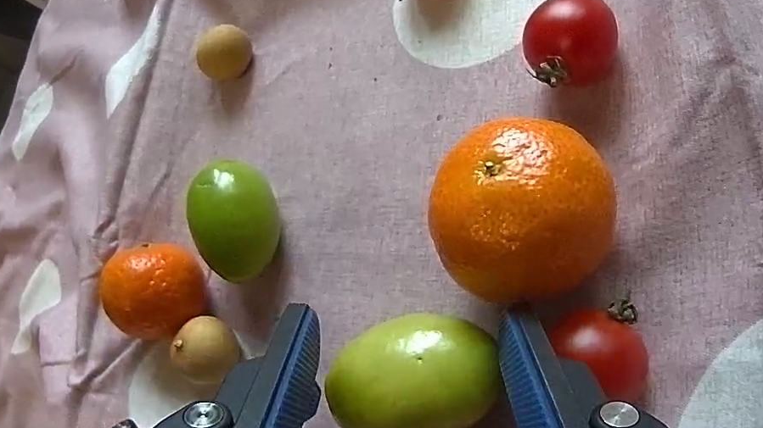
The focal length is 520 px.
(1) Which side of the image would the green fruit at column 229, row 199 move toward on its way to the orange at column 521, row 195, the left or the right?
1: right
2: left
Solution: 1
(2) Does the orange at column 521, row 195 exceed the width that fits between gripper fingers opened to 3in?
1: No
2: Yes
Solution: 1
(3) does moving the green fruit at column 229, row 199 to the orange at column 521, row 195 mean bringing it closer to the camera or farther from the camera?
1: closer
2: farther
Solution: 1
